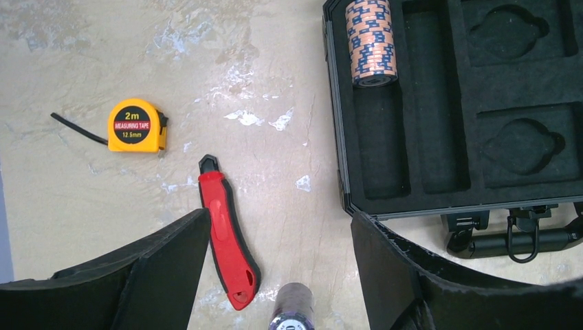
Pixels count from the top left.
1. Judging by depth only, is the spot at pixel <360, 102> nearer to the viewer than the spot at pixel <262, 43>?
Yes
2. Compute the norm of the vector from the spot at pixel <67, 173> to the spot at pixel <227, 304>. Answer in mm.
232
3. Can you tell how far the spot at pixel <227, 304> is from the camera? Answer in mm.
317
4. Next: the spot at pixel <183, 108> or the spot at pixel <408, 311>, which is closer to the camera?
spot at pixel <408, 311>
